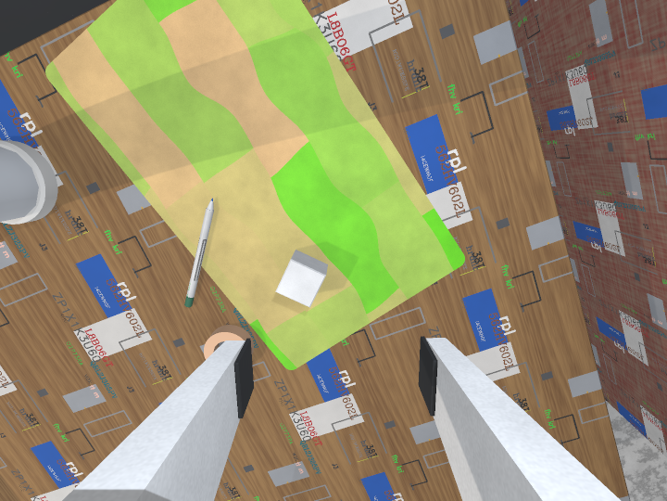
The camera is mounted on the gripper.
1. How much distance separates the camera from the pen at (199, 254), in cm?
41.3 centimetres
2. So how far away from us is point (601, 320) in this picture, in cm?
83.8 centimetres
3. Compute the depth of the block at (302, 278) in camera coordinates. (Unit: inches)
15.1 inches
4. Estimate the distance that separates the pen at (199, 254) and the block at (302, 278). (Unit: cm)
12.7 centimetres
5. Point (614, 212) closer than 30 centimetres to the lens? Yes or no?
No
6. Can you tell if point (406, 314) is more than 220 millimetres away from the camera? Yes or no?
Yes
